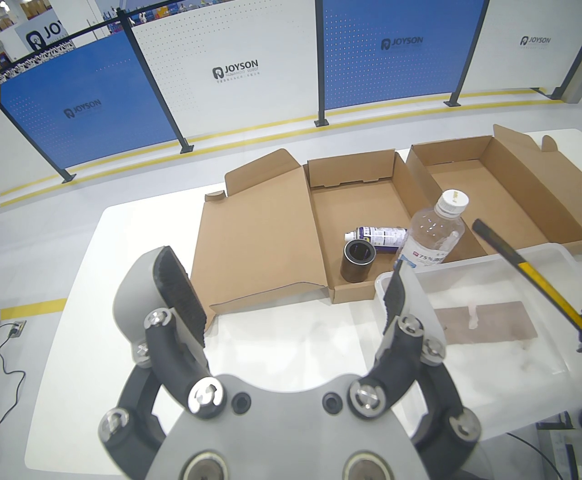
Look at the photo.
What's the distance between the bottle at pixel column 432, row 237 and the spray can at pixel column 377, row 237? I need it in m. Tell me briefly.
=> Straight line: 0.120 meters.
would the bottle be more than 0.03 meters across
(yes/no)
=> yes
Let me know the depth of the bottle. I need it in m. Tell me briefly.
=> Roughly 0.281 meters.
